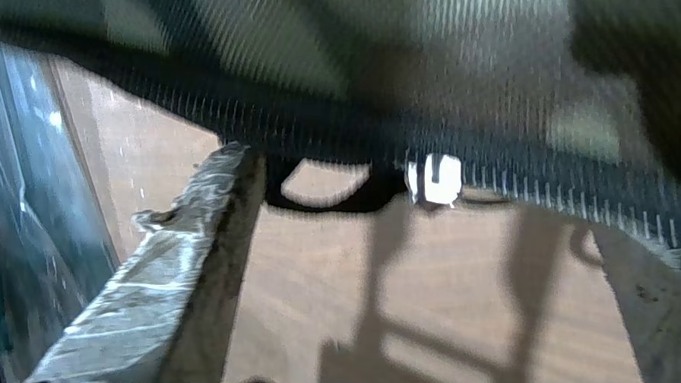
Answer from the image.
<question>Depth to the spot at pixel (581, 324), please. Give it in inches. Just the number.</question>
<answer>9.3</answer>
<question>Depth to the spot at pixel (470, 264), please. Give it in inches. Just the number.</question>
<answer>10.3</answer>
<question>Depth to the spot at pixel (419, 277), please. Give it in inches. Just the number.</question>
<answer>11.3</answer>
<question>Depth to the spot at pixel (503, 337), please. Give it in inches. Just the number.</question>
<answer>10.5</answer>
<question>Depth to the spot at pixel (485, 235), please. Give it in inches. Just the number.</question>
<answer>9.9</answer>
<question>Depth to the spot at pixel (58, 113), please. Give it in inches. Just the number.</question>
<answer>17.7</answer>
